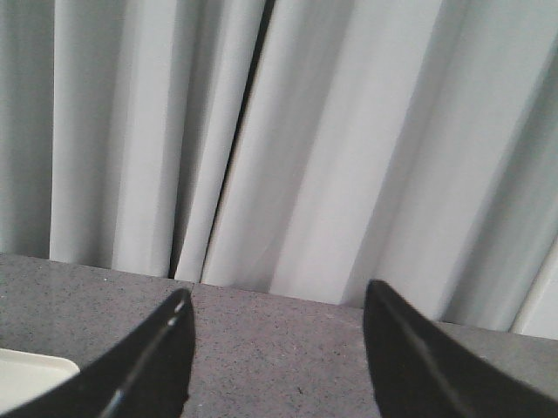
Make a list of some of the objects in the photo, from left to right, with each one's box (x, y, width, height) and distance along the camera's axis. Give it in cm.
- white curtain: [0, 0, 558, 332]; 65.3 cm
- white tray: [0, 348, 79, 66]; 47.0 cm

